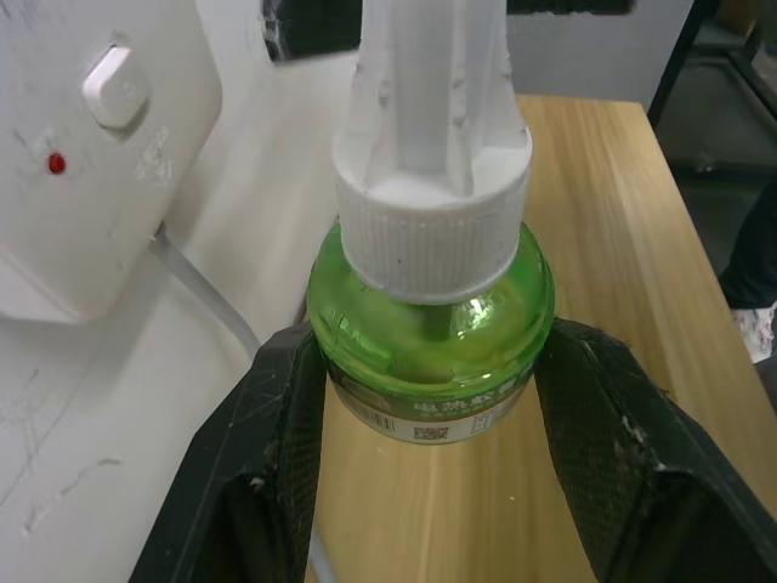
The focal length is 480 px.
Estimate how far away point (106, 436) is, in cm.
15.6
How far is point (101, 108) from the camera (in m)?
0.100
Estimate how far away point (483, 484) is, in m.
0.252
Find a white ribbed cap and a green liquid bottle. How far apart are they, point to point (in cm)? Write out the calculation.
White ribbed cap: at (432, 146), depth ≈ 5.5 cm
Green liquid bottle: at (430, 375), depth ≈ 7.2 cm
Offset in the image plane ≈ 3.0 cm
Depth offset = 7.2 - 5.5 = 1.7 cm
Straight-line distance = sqrt(offset in the image plane^2 + depth offset^2) = sqrt(3.0^2 + 1.7^2) = 3.4 cm
